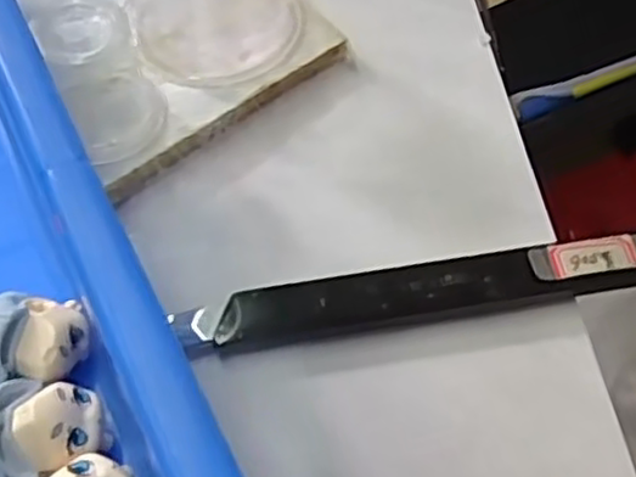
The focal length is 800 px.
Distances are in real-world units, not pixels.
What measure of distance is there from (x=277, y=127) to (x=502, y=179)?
0.07 meters

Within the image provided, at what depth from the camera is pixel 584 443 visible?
0.666 ft

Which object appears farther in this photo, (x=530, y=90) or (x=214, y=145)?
(x=530, y=90)

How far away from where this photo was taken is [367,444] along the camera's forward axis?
0.663 feet

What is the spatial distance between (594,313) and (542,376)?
0.19 m

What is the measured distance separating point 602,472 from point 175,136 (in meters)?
0.15

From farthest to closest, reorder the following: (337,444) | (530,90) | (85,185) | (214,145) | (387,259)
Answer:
(530,90) > (214,145) > (387,259) > (337,444) > (85,185)

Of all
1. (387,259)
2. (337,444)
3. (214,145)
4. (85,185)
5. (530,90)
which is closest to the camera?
(85,185)

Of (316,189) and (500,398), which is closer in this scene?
(500,398)

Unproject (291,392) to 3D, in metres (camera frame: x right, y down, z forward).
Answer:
(-0.007, 0.040, 0.208)

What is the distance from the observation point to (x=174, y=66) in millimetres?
259

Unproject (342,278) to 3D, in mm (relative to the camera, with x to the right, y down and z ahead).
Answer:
(7, 11, 219)

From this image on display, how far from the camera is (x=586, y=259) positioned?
222 mm

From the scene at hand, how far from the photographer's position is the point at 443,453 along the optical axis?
20.1 centimetres

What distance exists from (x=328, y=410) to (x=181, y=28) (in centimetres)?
13.8

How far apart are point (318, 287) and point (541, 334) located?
63 millimetres

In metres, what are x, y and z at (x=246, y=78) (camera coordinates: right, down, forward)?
(-0.023, -0.051, 0.257)

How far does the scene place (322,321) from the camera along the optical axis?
0.700ft

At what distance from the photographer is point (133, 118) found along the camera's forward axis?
0.25 m

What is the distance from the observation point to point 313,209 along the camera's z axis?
9.39 inches

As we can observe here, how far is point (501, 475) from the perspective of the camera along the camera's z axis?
0.649 ft

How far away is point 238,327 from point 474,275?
65 mm
